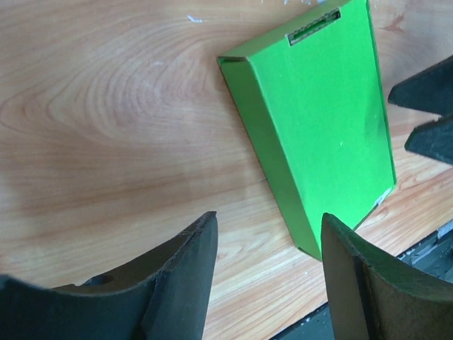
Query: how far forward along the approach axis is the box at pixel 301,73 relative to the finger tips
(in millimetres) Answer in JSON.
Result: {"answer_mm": 50}
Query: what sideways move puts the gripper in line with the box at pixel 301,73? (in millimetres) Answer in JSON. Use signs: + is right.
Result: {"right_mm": 15}
